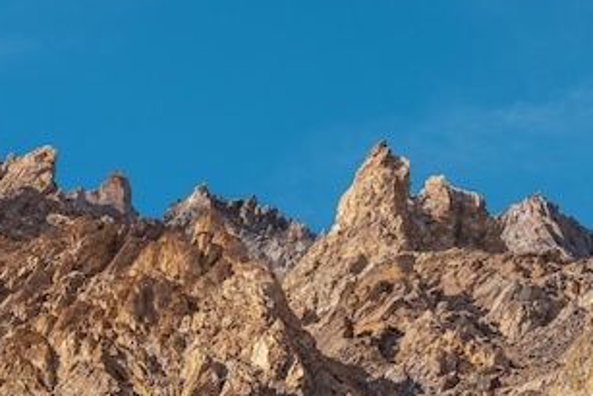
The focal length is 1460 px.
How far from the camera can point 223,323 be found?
190ft

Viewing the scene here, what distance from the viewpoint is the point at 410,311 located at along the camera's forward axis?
78462 mm

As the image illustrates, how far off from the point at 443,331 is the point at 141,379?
2083 centimetres

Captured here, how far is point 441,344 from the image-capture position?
69808mm

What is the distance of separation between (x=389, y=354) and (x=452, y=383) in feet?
23.0

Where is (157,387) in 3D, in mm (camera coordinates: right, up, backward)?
(-5110, -6969, -54381)

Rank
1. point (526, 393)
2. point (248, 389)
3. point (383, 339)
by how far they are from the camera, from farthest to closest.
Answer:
point (383, 339), point (526, 393), point (248, 389)

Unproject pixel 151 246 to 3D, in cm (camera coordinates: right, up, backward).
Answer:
(-674, -225, -6871)

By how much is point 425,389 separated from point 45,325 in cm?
1694

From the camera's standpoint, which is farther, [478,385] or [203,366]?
[478,385]

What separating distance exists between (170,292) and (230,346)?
5.79m

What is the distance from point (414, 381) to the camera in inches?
2597

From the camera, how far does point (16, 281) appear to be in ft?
228

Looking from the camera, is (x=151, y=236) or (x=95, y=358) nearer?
(x=95, y=358)

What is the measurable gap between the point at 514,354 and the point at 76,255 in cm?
2169

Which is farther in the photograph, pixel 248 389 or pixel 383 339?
pixel 383 339

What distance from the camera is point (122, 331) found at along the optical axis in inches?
2314

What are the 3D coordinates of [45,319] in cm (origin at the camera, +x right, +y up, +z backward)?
(-1019, -494, -6017)

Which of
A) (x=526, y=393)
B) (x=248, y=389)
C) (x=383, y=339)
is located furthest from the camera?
(x=383, y=339)

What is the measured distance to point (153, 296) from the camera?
60796 mm

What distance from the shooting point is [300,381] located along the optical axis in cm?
5206

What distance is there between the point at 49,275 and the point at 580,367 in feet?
92.6

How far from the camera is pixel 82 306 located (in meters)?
60.7
